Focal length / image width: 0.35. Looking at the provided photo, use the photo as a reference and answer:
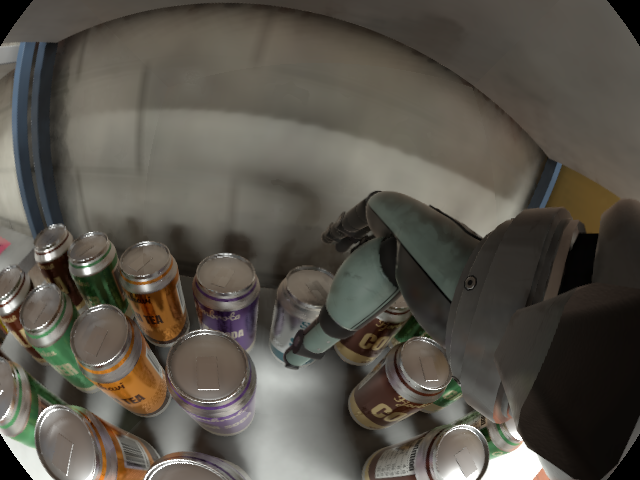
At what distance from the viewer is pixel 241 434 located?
6.20 inches

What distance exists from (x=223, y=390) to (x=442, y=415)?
0.286m

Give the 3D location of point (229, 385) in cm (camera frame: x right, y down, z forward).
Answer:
(-5.5, 8.8, 11.0)

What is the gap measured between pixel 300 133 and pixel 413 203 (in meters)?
0.204

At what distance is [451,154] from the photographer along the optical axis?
287mm

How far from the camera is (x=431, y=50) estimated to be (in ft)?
0.552

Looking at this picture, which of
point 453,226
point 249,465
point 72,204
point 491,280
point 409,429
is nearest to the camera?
point 491,280

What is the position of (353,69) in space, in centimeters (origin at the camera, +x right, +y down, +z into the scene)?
(4.0, -20.4, 21.4)

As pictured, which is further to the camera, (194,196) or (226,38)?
(194,196)

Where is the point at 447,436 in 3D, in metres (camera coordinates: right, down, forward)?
(0.090, 0.138, 0.097)

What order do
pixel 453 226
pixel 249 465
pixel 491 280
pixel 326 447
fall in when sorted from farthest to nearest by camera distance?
pixel 326 447 > pixel 249 465 > pixel 453 226 > pixel 491 280

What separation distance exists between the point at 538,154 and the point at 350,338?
0.526 m

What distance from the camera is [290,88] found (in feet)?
0.723

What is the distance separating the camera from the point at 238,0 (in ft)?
0.420

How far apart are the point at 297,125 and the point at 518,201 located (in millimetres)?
475

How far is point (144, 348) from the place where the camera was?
0.396 ft

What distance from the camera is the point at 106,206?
0.819 ft

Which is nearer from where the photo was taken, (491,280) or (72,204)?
(491,280)

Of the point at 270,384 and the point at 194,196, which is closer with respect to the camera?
the point at 270,384

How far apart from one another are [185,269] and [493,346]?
40.5 cm

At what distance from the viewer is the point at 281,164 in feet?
0.888

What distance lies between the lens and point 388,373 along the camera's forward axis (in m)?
0.155

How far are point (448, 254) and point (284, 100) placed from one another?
0.250m
